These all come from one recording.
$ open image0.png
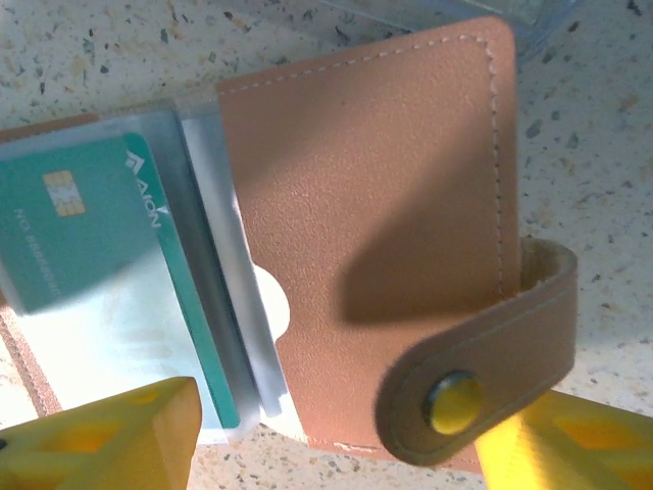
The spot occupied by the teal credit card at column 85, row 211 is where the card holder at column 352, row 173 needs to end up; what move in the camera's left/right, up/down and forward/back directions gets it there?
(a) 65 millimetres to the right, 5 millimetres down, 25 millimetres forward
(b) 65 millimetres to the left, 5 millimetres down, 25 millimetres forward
(b)
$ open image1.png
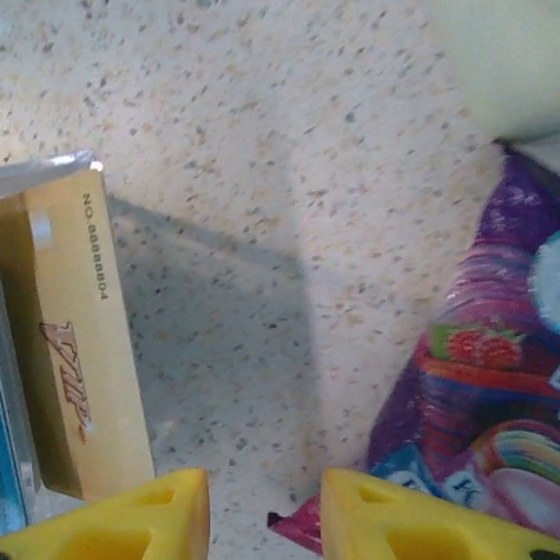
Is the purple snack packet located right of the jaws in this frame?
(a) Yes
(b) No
(a)
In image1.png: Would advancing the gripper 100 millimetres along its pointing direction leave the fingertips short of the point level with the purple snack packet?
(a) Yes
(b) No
(b)
